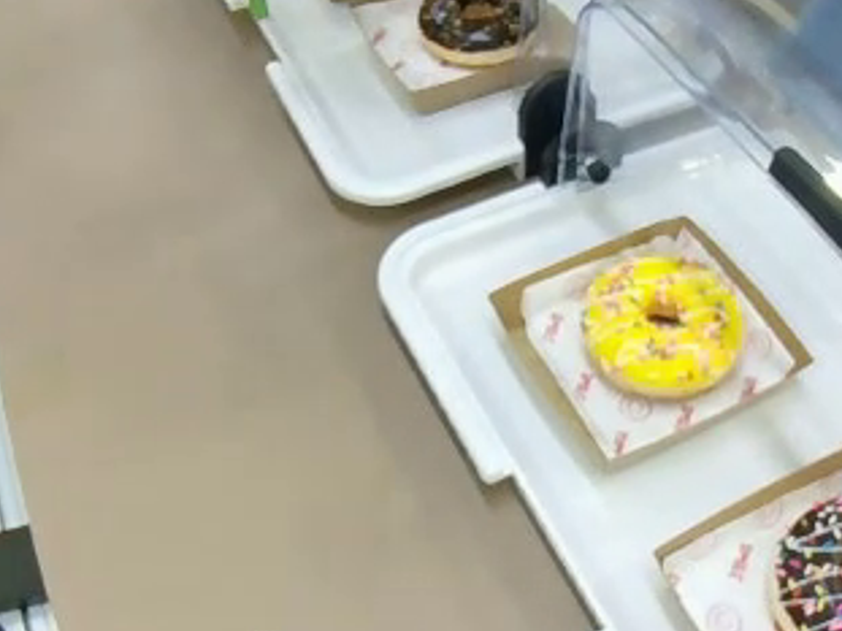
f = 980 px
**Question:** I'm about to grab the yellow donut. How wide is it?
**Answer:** 90 millimeters

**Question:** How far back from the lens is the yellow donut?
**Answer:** 551 millimeters

